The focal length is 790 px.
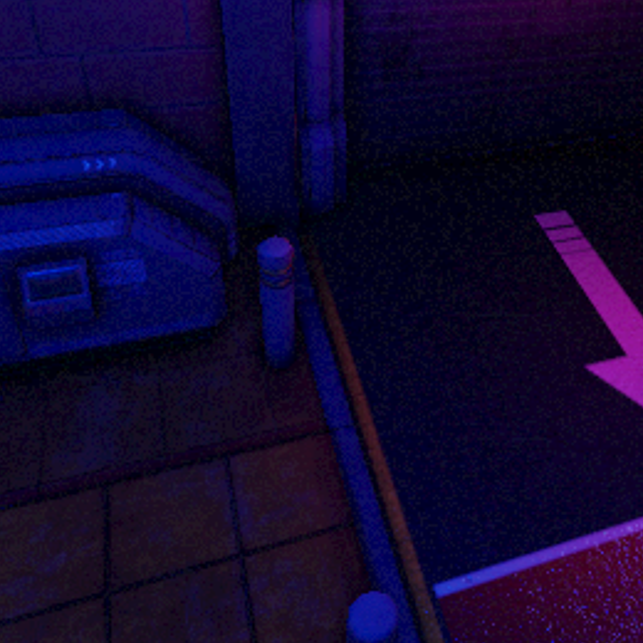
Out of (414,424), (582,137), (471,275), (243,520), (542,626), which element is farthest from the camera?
(582,137)

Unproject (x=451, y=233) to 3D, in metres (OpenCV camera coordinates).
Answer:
(1.24, -0.84, 7.31)

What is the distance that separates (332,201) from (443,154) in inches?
56.4

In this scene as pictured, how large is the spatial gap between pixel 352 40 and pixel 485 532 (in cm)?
430

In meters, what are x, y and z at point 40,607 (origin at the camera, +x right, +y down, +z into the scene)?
(-1.40, 1.45, 4.94)

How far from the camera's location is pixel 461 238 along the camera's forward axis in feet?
23.8

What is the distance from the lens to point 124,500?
5.35 m

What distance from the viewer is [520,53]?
736 cm

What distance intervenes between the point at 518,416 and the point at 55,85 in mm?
4200

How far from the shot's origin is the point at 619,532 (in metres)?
5.18

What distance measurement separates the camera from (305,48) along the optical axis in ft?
21.2

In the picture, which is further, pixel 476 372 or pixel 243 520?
pixel 476 372

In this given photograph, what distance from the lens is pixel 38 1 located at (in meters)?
5.70

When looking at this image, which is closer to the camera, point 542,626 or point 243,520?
point 542,626

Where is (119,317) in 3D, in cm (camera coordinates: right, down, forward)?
(-126, -8, 569)

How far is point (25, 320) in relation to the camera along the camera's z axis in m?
5.28

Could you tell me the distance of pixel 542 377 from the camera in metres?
6.09

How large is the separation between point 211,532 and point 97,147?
2520mm

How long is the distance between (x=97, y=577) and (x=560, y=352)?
138 inches

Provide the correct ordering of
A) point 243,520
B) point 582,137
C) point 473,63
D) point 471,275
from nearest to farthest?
point 243,520 → point 471,275 → point 473,63 → point 582,137

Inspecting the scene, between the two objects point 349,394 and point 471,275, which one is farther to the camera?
point 471,275

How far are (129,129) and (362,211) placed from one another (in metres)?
2.57

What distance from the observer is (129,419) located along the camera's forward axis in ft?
18.9
